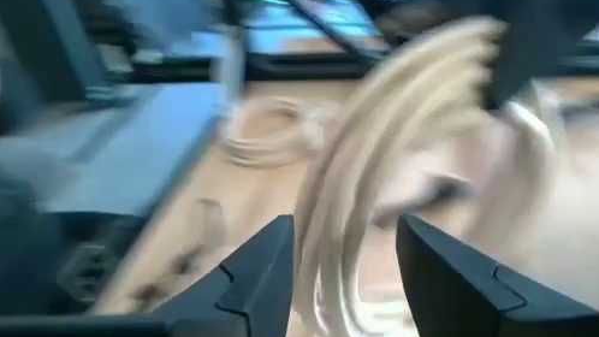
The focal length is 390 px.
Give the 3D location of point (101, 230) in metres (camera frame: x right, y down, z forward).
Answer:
(-0.217, 0.068, 0.435)

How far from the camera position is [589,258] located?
0.344 meters

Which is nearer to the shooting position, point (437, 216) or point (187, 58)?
point (437, 216)

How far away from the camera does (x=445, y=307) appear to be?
0.246ft

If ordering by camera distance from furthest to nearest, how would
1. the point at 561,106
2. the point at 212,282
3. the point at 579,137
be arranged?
1. the point at 561,106
2. the point at 579,137
3. the point at 212,282

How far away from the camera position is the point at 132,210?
0.499 m

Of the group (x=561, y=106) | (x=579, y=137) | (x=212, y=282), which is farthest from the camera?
(x=561, y=106)

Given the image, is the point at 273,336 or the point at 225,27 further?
the point at 225,27

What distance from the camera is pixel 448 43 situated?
129 mm

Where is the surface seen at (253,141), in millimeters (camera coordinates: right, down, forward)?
(-64, -38, 546)

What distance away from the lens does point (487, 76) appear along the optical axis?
5.09 inches

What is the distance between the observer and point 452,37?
5.09 inches

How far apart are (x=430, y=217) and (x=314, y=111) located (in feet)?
0.839

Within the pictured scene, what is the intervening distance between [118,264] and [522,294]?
1.467 ft

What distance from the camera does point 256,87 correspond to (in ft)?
2.276

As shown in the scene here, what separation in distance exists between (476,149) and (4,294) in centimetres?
54.0

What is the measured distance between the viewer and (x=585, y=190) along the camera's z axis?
39.9 cm

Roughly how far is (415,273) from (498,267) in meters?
0.021

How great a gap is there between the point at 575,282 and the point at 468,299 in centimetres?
34.7

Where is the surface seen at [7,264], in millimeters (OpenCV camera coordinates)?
(-300, 98, 411)

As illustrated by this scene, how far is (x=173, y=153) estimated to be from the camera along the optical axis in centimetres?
58.5

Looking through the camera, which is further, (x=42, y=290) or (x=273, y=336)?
(x=42, y=290)

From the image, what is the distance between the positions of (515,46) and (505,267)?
0.299 ft
